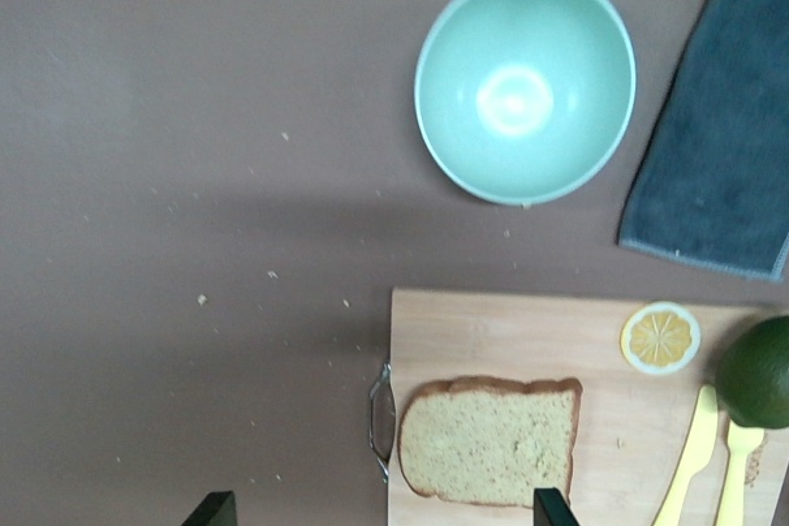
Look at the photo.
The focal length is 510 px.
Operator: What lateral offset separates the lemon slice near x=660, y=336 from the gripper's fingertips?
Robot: Right: 19.7 cm.
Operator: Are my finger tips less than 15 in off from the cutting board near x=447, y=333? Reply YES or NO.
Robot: YES.
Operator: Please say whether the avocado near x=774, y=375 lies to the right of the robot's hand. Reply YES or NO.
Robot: YES.
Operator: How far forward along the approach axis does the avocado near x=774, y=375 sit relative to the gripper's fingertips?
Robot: 16.2 cm.
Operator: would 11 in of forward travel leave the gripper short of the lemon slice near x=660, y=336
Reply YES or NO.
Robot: NO.
